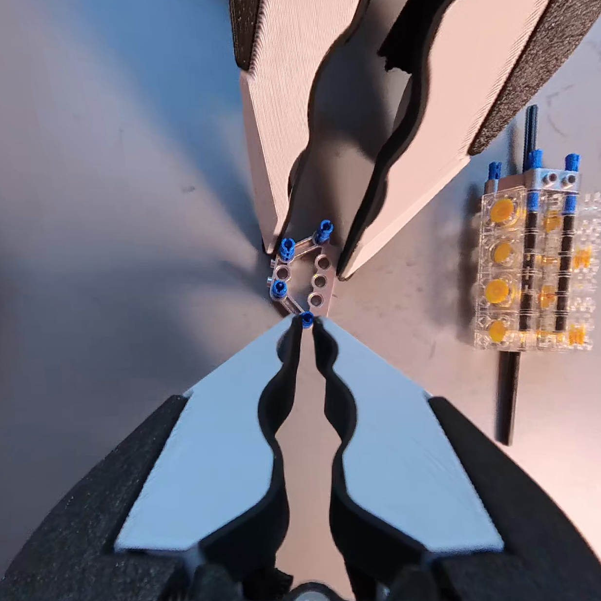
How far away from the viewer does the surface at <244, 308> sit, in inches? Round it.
7 inches.

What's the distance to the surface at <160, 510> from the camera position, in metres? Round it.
It's roughly 0.06 metres from the lens.

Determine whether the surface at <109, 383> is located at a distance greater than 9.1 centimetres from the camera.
yes

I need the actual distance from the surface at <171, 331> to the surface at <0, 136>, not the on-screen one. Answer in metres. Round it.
Somewhere around 0.10 metres.

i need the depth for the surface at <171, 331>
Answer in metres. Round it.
Depth: 0.17 metres.

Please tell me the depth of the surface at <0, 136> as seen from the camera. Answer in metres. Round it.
Looks like 0.17 metres.

